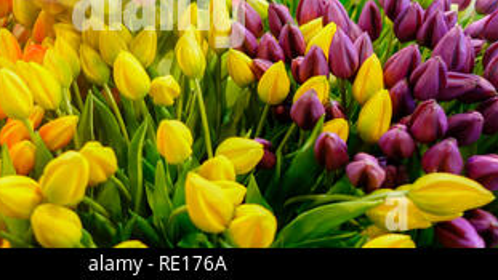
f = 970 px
**Question:** I'm curious how wide the yellow tulip at (447, 194) is.
**Answer:** Roughly 3.2 cm.

**Question:** The yellow tulip at (447, 194) — how long is it?
**Answer:** Roughly 6.4 cm.

